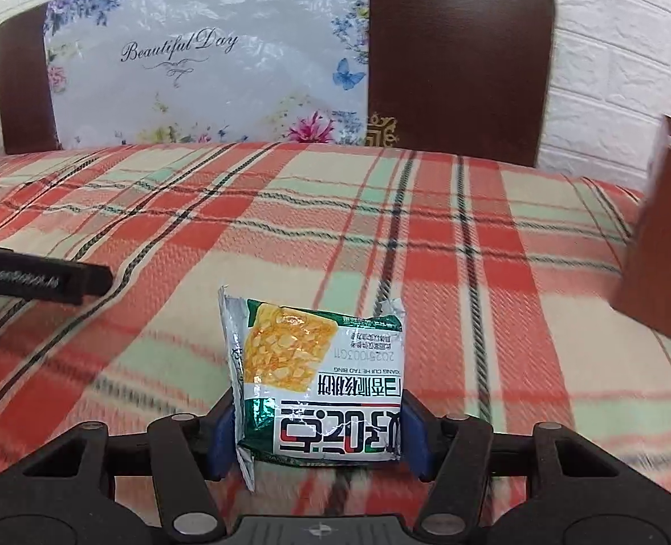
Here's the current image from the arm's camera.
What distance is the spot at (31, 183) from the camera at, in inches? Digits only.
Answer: 13.9
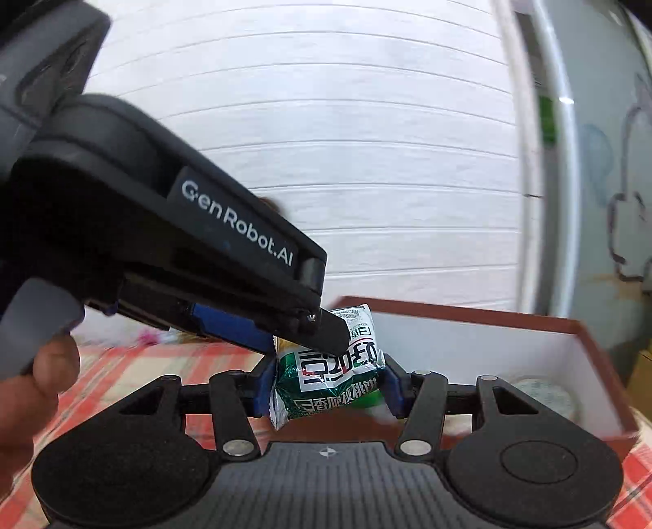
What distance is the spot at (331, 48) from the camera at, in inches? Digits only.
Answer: 15.3
